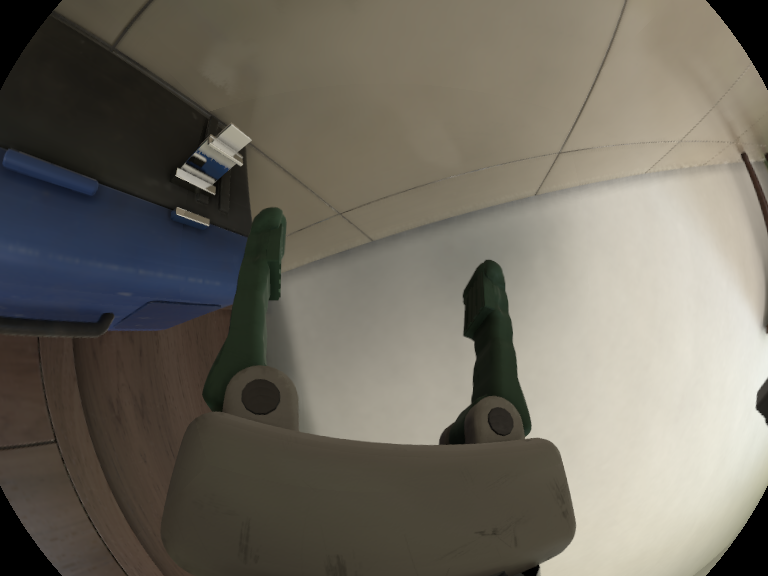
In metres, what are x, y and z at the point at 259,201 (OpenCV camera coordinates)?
(-0.196, -0.136, 0.363)

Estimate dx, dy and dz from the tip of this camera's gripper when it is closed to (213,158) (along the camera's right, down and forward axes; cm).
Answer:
(-12.4, -7.7, 1.1)

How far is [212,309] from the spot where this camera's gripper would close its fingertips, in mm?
182

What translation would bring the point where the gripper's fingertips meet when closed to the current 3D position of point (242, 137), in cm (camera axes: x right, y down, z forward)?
(-10.1, -9.0, 1.1)

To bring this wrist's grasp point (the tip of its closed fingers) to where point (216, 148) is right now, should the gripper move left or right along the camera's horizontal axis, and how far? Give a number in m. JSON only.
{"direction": "left", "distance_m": 0.113}

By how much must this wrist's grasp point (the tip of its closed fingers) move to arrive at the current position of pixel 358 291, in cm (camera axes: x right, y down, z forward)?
(-6.6, 2.7, 54.3)

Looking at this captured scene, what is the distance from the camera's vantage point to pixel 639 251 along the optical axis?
468mm

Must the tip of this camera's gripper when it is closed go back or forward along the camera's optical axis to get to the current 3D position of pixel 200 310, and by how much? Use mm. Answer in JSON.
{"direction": "forward", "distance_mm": 66}

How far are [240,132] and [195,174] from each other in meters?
0.05

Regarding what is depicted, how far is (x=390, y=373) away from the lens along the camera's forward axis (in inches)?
24.98

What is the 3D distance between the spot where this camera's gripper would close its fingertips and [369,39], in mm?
197

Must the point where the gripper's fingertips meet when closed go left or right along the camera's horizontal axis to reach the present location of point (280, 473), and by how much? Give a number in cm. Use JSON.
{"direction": "left", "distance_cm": 1.6}

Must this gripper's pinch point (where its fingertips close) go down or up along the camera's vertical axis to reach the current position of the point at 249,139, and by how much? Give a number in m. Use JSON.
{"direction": "up", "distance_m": 0.091}

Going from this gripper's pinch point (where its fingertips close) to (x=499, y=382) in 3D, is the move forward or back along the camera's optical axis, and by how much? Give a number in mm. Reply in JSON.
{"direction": "back", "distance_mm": 57}

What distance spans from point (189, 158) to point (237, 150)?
3.8 cm

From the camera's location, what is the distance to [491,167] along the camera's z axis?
0.41 m

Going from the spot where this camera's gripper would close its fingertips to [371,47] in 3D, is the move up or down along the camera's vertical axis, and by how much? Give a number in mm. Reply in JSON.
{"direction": "up", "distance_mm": 195}

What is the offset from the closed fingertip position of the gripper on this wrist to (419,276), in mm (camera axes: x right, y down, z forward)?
(88, -11, 503)

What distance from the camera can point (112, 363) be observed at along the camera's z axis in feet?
0.70

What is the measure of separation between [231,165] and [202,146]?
0.106 feet
